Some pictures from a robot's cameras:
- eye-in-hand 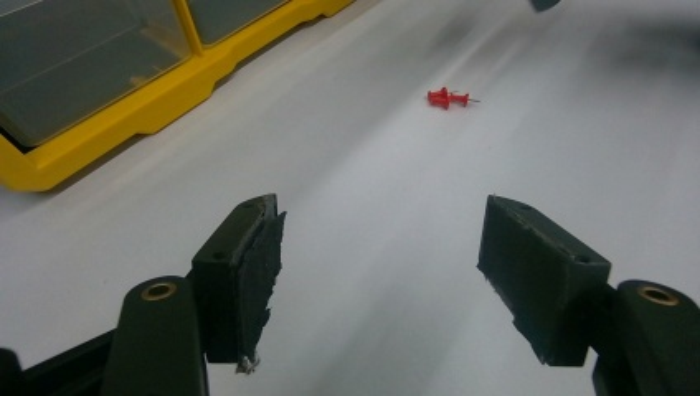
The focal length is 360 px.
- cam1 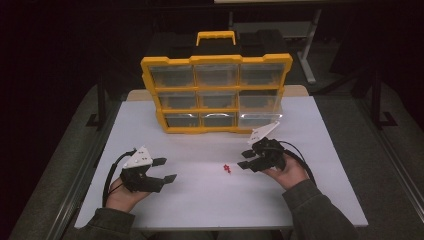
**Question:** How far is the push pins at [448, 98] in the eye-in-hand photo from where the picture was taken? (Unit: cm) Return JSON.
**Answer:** {"answer_cm": 26.2}

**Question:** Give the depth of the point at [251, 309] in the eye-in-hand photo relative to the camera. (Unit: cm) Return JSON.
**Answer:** {"answer_cm": 7.6}

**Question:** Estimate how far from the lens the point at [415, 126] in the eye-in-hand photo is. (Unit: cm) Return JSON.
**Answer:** {"answer_cm": 25.1}

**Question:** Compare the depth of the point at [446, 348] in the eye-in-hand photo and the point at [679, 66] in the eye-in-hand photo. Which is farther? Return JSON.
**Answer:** {"answer": "point at [679, 66] in the eye-in-hand photo"}

